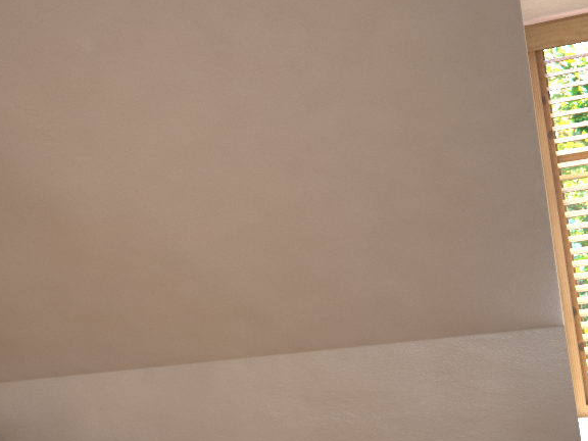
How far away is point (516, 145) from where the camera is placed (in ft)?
7.88

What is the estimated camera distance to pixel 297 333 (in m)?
3.21

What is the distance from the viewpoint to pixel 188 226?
275cm

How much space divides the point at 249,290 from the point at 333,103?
91cm

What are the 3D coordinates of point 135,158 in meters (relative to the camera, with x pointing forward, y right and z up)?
(2.51, -0.44, 0.17)

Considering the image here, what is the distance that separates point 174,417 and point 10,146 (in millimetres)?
1395

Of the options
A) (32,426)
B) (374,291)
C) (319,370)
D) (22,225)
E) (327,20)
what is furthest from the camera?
(32,426)

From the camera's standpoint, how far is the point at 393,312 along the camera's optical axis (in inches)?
121

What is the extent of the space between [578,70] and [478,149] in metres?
1.34

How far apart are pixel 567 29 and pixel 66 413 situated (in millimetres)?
2467

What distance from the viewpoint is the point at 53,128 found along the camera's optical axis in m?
2.43

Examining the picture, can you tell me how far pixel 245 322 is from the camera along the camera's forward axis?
3164 mm

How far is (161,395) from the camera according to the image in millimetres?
3459

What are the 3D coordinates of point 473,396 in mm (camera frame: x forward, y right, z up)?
(3158, 619, -610)

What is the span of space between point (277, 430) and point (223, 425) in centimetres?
21

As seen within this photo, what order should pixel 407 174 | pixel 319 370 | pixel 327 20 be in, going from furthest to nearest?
pixel 319 370 > pixel 407 174 > pixel 327 20

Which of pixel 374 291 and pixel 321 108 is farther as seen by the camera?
pixel 374 291

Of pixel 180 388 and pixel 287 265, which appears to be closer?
pixel 287 265

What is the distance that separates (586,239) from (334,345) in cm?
110

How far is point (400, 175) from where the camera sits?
251cm

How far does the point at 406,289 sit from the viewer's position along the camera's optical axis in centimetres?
295

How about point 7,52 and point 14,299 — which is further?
point 14,299

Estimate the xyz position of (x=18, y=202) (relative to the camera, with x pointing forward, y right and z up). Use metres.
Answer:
(2.69, -0.83, 0.05)
